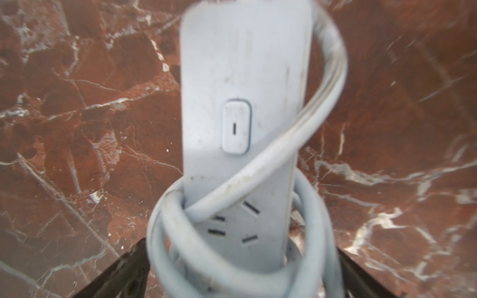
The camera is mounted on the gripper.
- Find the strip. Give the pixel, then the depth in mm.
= (243, 65), 58mm
